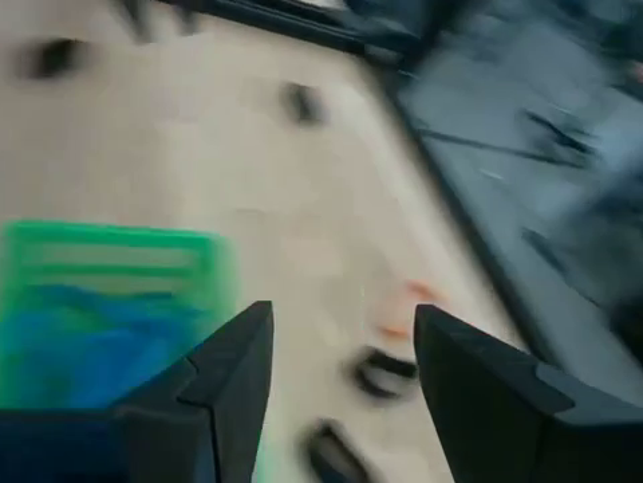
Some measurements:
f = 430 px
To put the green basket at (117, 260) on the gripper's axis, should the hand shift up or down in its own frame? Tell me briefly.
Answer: Move down.
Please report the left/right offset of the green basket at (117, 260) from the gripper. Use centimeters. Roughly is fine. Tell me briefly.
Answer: Roughly 11 cm left.
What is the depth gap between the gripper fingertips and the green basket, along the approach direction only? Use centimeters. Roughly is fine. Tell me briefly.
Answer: 13 cm ahead.
